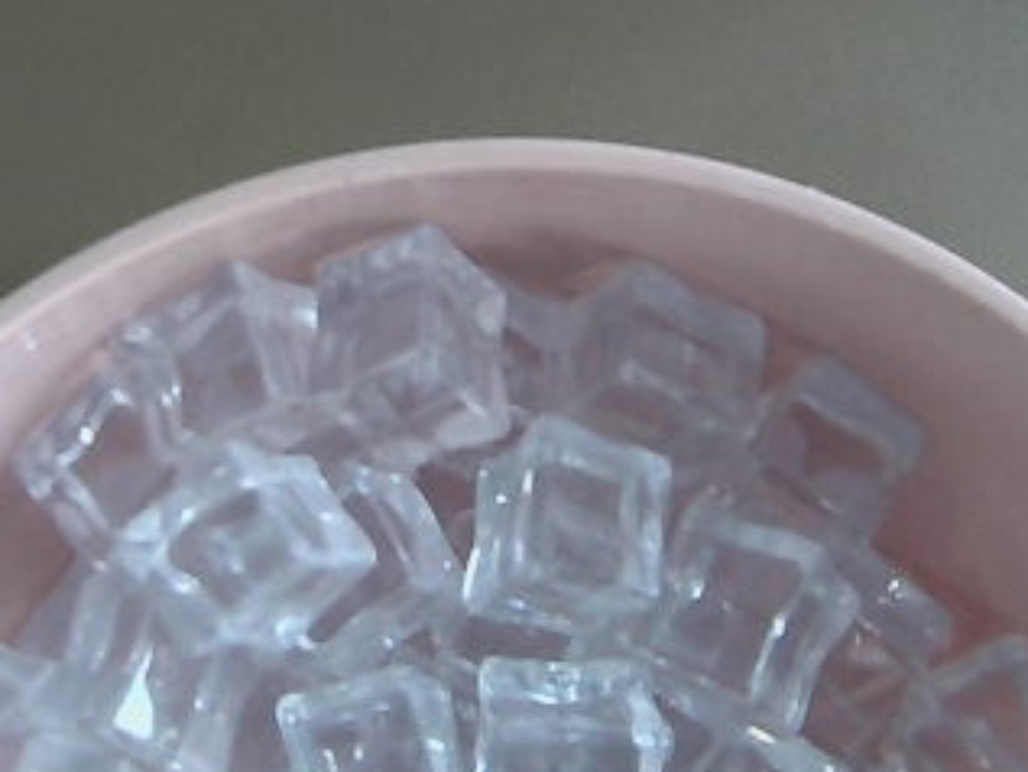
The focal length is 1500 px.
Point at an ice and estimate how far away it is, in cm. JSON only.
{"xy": [572, 741], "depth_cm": 21.0}
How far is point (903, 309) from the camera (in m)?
0.180
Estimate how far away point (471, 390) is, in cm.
20.3
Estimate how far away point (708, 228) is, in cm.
18.0
